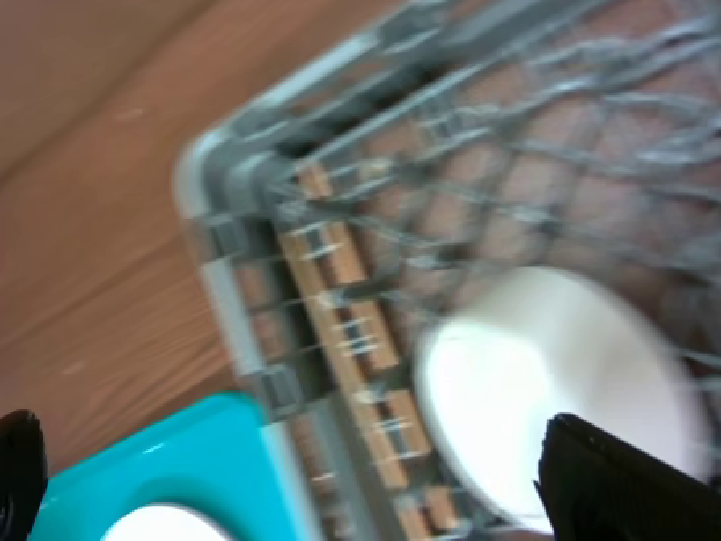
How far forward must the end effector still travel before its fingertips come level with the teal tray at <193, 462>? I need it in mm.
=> The teal tray at <193, 462> is 247 mm ahead.
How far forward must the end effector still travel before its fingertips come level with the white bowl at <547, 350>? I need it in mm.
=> The white bowl at <547, 350> is 93 mm ahead.
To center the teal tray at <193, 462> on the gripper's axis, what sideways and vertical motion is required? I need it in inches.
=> Aligning the claw with the teal tray at <193, 462> in the tool frame takes 3.2 in to the left and 10.6 in down.
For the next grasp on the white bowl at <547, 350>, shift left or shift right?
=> It's right for the white bowl at <547, 350>.
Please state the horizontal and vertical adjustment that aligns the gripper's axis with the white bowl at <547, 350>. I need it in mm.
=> Go 97 mm to the right and 46 mm down.
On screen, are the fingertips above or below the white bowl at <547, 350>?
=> In the picture, the fingertips are below the white bowl at <547, 350>.
